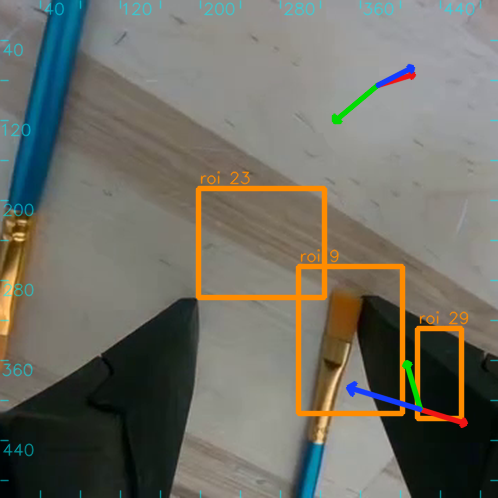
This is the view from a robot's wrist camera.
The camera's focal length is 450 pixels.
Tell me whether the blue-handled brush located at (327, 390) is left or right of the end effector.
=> Confirmed: right.
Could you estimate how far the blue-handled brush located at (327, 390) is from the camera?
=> Close to 11.2 centimeters.
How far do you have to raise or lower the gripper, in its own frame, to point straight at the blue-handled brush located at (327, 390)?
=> Moving 1.8 centimeters down aligns it.
